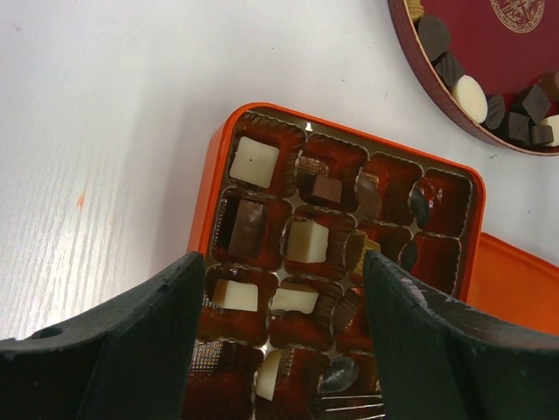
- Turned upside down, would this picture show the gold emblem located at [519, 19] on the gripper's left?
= yes
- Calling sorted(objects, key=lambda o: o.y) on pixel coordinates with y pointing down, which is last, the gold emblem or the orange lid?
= the orange lid
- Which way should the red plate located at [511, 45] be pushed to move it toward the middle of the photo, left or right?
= left
